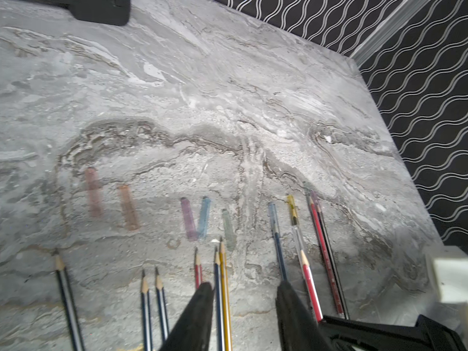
Question: How far forward along the approach axis does the red pencil seen at (308, 277) sit relative to the gripper's fingertips in inches?
Answer: 5.4 inches

Question: Tell me how much farther the gripper must advance to line up with the yellow pencil seen at (223, 251). (Unit: inches)
Answer: 4.8 inches

Question: How far apart sideways are the gripper tips and the red pencil seen at (308, 277), and in what direction in inches?
Answer: right 3.4 inches

Question: Does the yellow pencil seen at (223, 251) appear on the left or right relative to the tool tip?
Answer: left

